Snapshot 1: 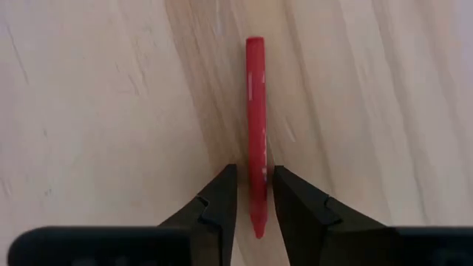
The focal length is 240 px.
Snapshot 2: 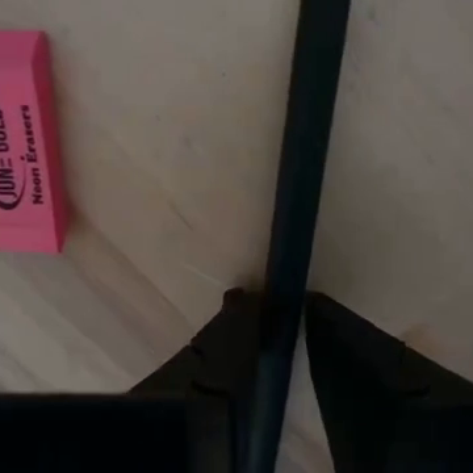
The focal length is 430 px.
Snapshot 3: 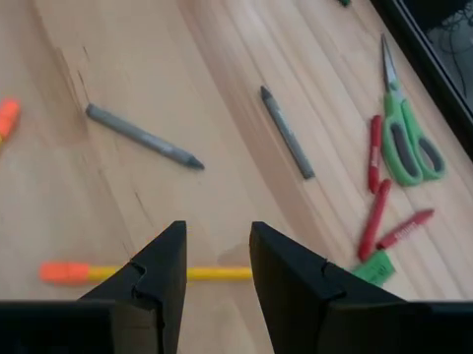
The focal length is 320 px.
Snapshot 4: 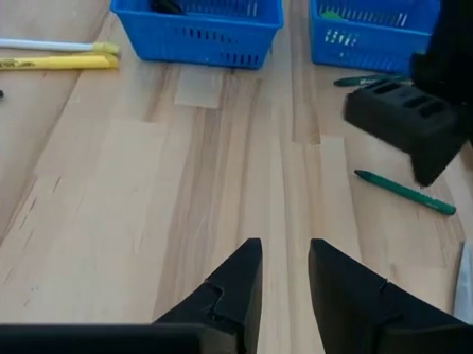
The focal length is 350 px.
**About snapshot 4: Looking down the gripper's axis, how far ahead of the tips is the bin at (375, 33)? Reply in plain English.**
Roughly 10.7 inches ahead of the tips.

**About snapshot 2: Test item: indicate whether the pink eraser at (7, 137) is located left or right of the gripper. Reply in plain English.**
The answer is left.

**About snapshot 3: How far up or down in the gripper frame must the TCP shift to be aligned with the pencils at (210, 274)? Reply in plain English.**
Offset is 2.8 inches down.

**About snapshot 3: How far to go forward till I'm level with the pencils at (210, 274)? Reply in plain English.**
2.9 inches.

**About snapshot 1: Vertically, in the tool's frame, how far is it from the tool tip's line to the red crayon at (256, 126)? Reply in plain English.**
It's 1.0 inches up.

